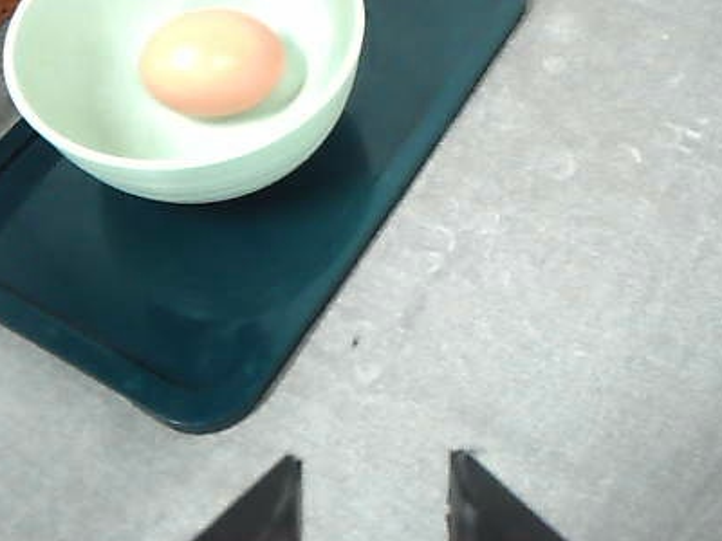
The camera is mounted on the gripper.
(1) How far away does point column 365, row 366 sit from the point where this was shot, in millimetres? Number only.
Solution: 304
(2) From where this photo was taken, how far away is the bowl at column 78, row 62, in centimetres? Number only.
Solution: 33.9
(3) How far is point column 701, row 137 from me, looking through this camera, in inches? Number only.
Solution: 13.7
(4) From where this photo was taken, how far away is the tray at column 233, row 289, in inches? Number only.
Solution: 12.5
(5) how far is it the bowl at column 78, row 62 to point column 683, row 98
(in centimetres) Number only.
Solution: 25.8
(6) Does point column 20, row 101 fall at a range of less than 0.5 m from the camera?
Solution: Yes
